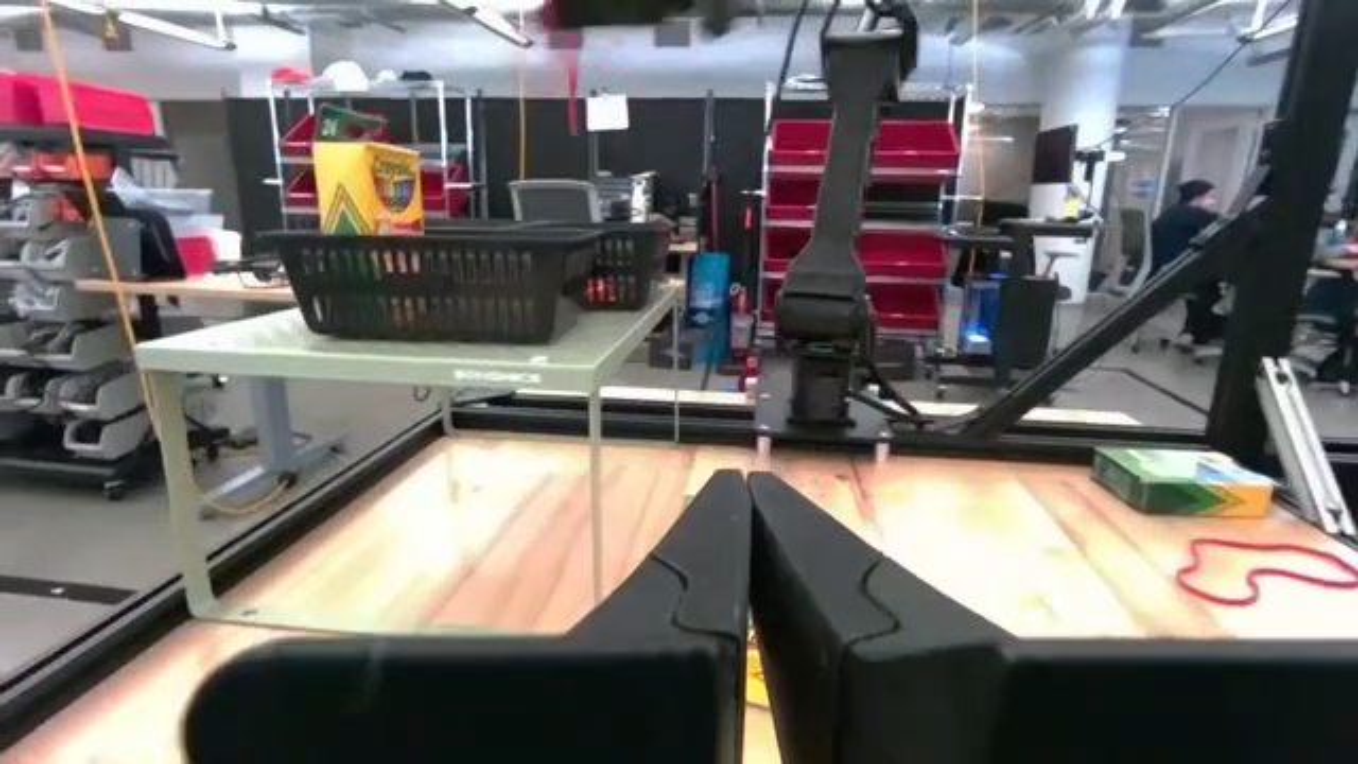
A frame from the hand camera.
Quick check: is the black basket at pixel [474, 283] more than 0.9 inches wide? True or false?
True
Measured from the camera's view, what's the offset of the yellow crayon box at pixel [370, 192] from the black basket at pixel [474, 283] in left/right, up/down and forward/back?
2.3 inches to the left, then 1.9 inches up, then 0.5 inches forward
